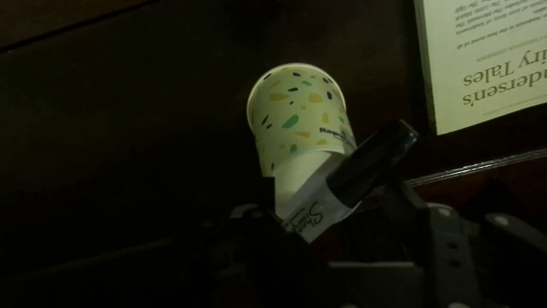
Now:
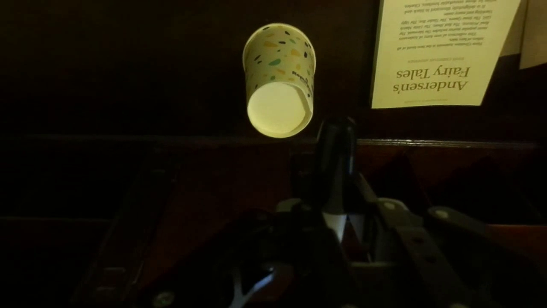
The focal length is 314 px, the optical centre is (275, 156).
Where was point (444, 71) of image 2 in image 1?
[534, 57]
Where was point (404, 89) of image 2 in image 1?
[479, 98]
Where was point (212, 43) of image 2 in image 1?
[206, 114]
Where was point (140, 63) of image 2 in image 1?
[128, 162]
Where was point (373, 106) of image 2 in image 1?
[440, 131]
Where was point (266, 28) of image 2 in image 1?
[267, 76]
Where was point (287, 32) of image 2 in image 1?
[296, 73]
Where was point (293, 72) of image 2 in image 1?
[321, 130]
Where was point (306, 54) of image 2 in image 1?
[330, 95]
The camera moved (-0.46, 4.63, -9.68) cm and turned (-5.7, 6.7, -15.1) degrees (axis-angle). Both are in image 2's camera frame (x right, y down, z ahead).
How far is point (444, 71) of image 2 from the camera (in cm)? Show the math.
Match in image 1: (534, 57)
Lens distortion: small
Corrected for the turn = (534, 57) rotated by (5.7, -6.7, 15.1) degrees = (502, 95)
Parallax in x = 502 − 444 = 58 px
Pixels from centre = 502 − 275 = 227 px
Depth = (focal length × move right − pixels from centre × move ahead) ÷ parallax = (314 × (-0.46) − 227 × (-9.68)) ÷ 58 = (-144.44 − (-2197.36)) ÷ 58 = 2052.92 ÷ 58 = 35.4 cm
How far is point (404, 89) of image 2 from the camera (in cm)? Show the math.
Match in image 1: (479, 98)
Lens distortion: small
Corrected for the turn = (479, 98) rotated by (5.7, -6.7, 15.1) degrees = (444, 119)
Parallax in x = 444 − 404 = 40 px
Pixels from centre = 444 − 275 = 169 px
Depth = (focal length × move right − pixels from centre × move ahead) ÷ parallax = (314 × (-0.46) − 169 × (-9.68)) ÷ 40 = (-144.44 − (-1635.92)) ÷ 40 = 1491.48 ÷ 40 = 37.3 cm
